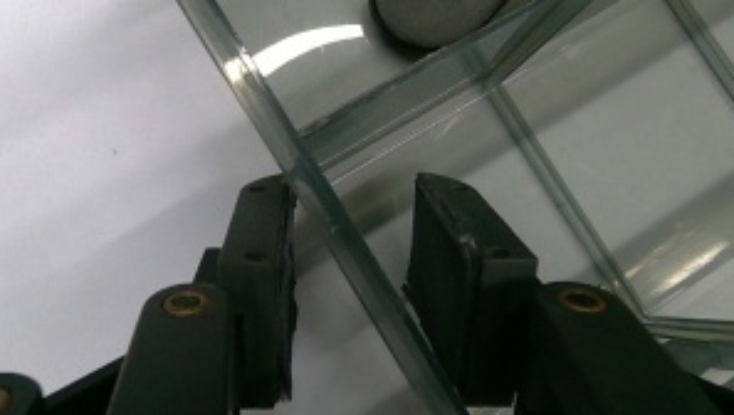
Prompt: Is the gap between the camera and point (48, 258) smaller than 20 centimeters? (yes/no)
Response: Yes

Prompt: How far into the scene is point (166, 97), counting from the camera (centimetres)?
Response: It's 11.1 centimeters away.

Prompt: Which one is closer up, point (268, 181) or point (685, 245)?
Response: Point (268, 181) is closer.

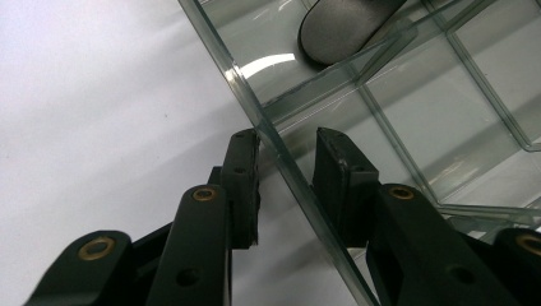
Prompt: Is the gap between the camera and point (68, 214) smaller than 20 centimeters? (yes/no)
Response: Yes

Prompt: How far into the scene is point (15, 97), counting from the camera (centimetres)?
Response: It's 10.9 centimeters away.

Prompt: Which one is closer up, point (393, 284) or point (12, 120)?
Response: Point (393, 284) is closer.

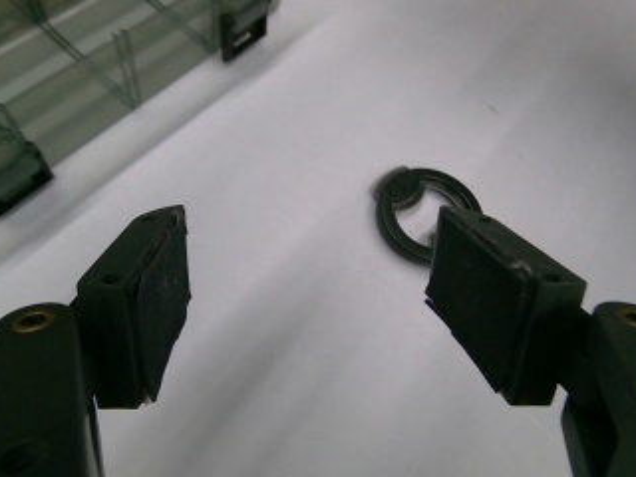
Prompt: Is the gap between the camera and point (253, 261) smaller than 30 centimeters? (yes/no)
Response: Yes

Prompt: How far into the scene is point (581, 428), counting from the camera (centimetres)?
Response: It's 6.9 centimeters away.

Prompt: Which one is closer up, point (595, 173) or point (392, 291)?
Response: Point (392, 291) is closer.

